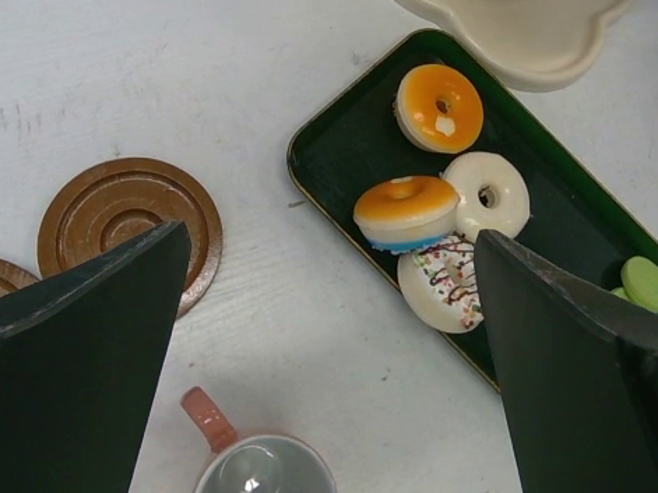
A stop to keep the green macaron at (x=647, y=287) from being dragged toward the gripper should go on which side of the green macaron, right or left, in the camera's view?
Left
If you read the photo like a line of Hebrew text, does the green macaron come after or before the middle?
Before
